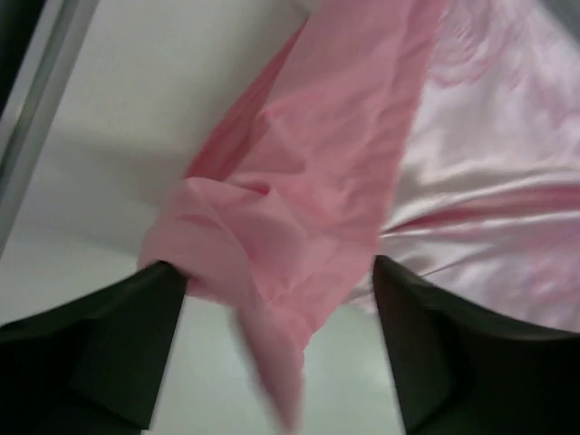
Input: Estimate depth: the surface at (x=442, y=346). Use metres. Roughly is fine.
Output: Depth: 0.08 metres.
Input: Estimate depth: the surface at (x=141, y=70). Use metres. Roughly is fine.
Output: Depth: 0.27 metres.
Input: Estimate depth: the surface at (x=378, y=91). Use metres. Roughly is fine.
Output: Depth: 0.29 metres.
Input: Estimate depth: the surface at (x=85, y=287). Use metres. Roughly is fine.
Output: Depth: 0.28 metres.
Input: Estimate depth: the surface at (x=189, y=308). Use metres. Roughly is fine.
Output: Depth: 0.31 metres.
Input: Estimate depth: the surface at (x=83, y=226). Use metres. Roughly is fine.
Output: Depth: 0.27 metres.
